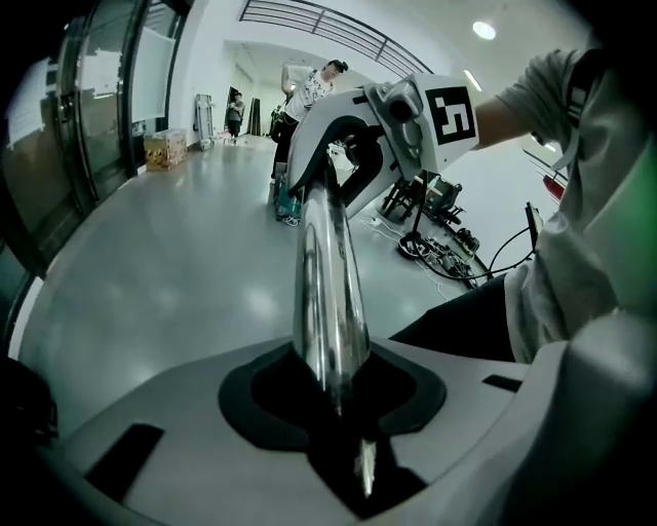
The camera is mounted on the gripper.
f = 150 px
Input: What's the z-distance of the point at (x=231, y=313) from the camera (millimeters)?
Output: 696 mm
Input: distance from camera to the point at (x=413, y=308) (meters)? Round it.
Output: 1.16 m
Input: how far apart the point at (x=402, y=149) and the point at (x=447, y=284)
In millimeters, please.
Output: 2090 mm
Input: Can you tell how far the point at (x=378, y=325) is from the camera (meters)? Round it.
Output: 0.94 m
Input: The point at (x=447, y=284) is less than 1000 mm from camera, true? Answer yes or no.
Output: No
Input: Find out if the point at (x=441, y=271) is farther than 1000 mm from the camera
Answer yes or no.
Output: Yes
